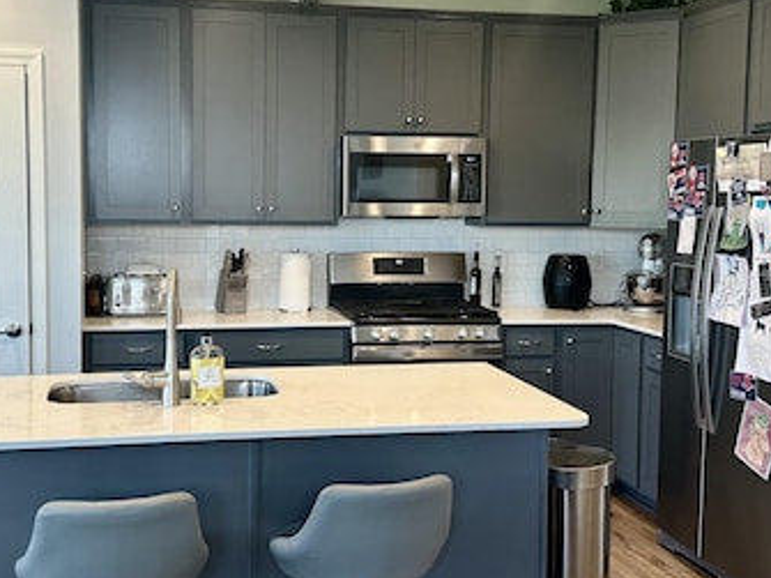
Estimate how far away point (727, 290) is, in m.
3.623
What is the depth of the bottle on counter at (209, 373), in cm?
283.4
